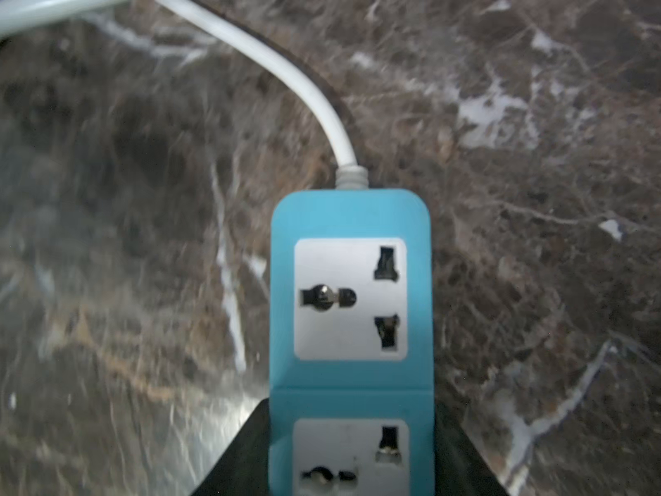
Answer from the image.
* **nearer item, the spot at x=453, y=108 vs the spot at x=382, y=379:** the spot at x=382, y=379
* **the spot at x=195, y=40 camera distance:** 5.2 inches
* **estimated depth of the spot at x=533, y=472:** 3.9 inches
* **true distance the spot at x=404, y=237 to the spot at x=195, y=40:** 5.1 inches
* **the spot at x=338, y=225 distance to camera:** 3.3 inches
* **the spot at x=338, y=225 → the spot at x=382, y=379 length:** 1.7 inches
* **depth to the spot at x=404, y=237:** 3.2 inches
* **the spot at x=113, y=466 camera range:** 4.9 inches
